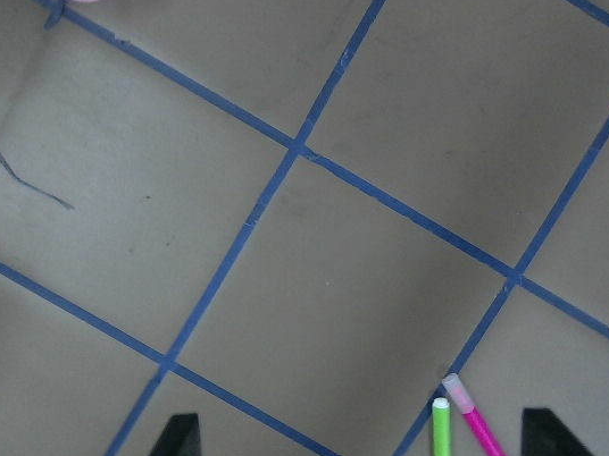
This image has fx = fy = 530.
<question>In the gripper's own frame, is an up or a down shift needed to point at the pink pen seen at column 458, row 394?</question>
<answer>Down.</answer>
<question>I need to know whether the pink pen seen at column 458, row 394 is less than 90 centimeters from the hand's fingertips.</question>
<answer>Yes.</answer>
